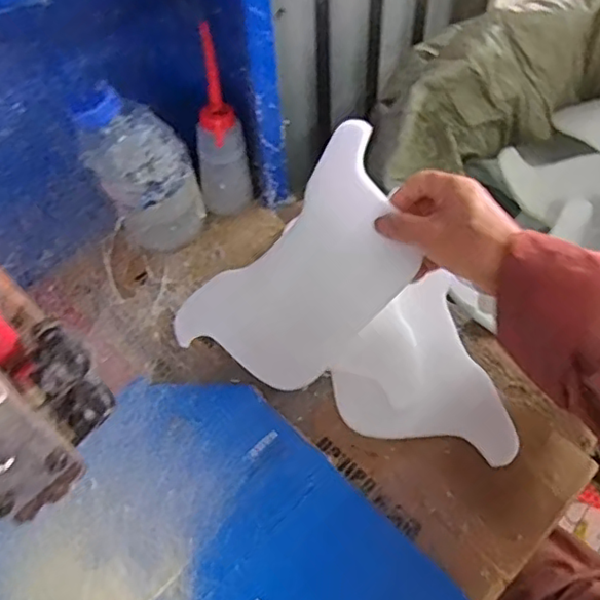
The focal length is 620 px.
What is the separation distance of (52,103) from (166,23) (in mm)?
126

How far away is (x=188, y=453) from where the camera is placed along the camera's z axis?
495 mm

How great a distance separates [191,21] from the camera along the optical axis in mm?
564

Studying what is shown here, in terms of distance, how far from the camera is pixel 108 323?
1.891 ft

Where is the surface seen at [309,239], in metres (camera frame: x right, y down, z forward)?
(0.009, -0.054, 0.556)

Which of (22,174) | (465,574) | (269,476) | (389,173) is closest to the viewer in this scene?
(465,574)

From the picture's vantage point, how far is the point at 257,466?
1.597ft

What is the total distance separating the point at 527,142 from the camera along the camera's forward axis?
2.403ft

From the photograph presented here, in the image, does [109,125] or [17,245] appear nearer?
[109,125]

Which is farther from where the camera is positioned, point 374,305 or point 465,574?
point 374,305

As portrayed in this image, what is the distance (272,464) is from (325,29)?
51.4cm

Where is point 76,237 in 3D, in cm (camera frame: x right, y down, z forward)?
(-21.6, -6.0, 59.4)

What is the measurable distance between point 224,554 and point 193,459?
77mm

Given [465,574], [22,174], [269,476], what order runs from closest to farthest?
[465,574] → [269,476] → [22,174]

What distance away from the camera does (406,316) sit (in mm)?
549

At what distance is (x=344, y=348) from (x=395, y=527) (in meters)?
0.153

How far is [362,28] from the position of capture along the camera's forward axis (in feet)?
2.714

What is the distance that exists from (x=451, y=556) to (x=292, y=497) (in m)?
0.124

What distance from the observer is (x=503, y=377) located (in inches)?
21.08

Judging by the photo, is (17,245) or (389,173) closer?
(17,245)

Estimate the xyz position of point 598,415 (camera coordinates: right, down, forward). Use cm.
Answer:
(19.7, 7.6, 40.6)

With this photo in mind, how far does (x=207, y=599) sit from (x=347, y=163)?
14.26 inches

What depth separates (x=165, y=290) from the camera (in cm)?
59.6
